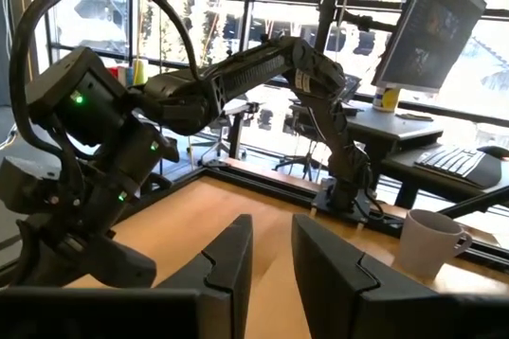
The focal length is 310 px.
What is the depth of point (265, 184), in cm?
81.2
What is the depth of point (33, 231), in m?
0.27
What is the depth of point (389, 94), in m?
1.29
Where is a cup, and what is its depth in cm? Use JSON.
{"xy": [432, 233], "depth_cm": 51.9}
